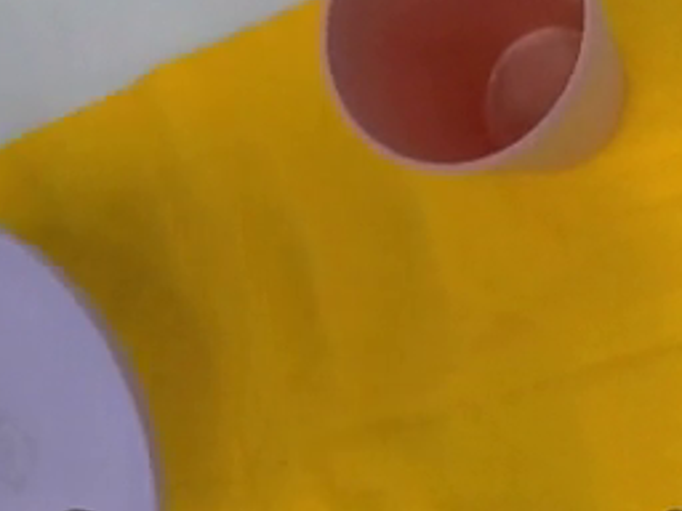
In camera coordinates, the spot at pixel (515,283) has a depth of 436mm.
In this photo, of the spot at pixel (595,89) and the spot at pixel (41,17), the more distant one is the spot at pixel (41,17).
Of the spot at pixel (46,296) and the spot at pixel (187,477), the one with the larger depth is the spot at pixel (187,477).
